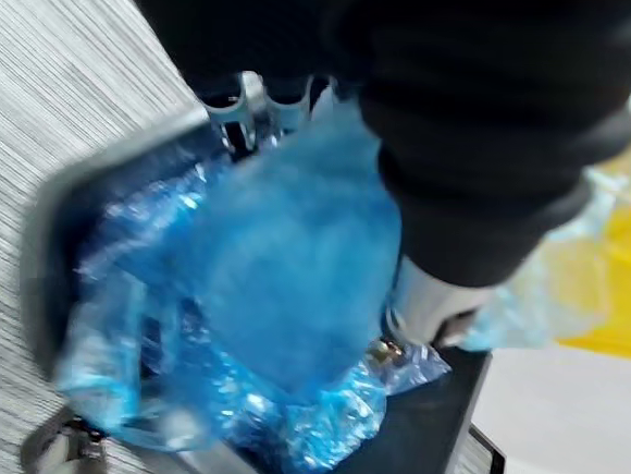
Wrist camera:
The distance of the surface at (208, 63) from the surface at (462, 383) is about 0.347 meters.
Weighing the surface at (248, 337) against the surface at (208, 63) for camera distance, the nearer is the surface at (208, 63).
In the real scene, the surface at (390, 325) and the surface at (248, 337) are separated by 0.046 meters, point to point.
